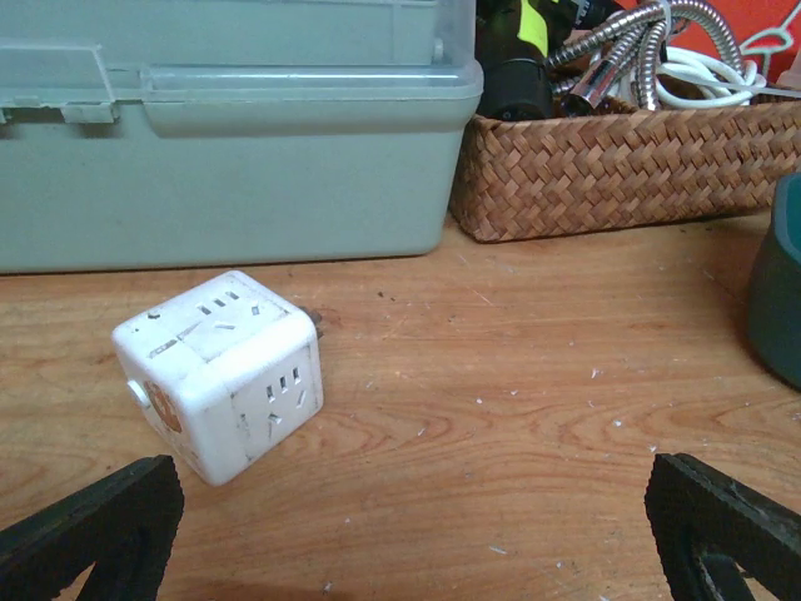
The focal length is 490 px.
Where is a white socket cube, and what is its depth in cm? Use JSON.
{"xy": [219, 369], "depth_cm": 16.7}
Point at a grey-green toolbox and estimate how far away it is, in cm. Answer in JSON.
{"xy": [238, 125], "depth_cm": 24.1}
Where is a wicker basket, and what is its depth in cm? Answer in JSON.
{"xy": [613, 175], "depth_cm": 32.6}
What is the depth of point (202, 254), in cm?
29.5
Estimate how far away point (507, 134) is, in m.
0.295
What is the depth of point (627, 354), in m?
0.260
